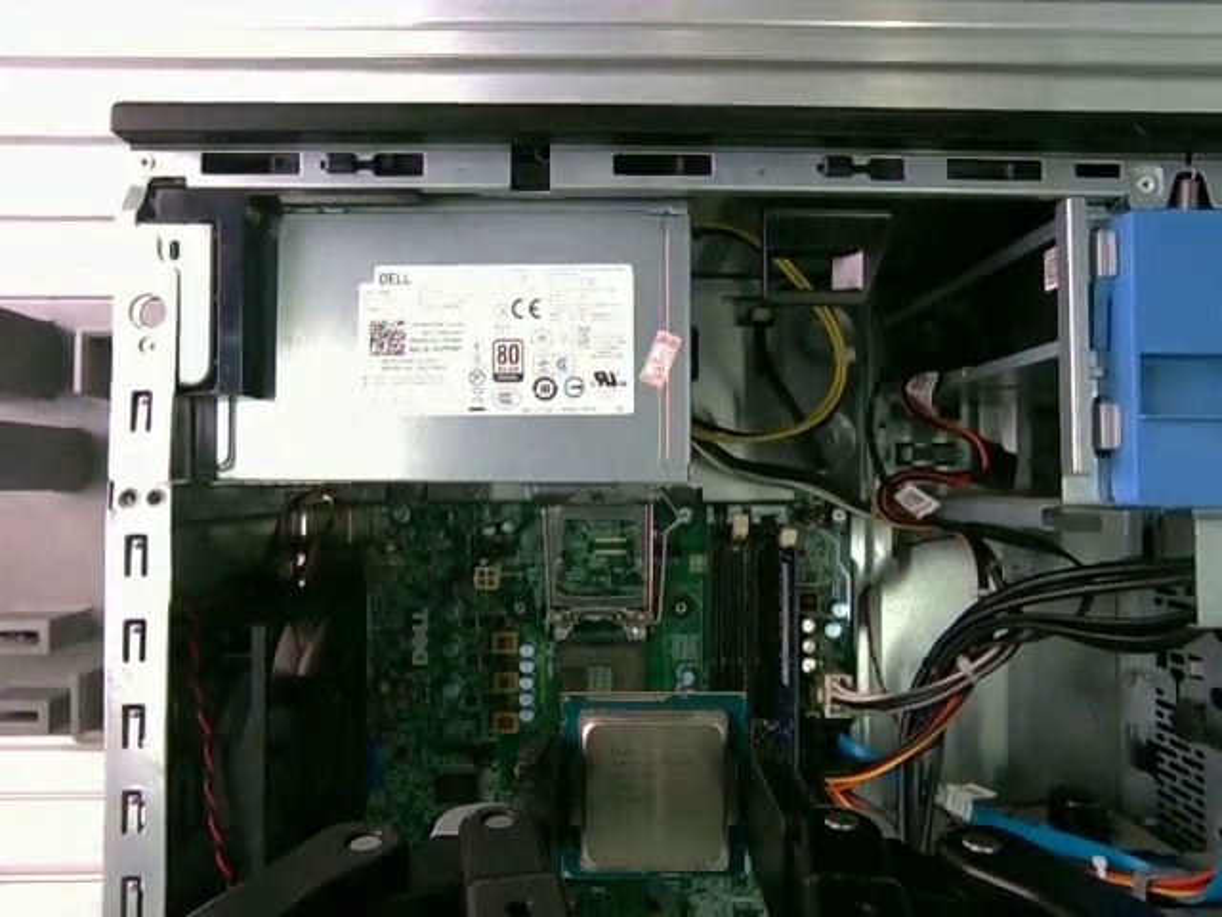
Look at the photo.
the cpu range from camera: 5.9 inches
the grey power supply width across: 3.1 inches
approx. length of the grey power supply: 4.6 inches
